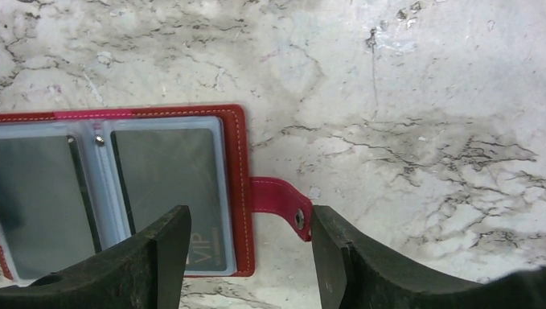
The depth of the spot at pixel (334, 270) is 105 mm.
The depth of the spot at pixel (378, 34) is 170 mm.
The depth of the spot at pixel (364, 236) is 104 mm.
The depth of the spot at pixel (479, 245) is 203 mm.
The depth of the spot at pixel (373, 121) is 182 mm.
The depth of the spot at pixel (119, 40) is 173 mm.
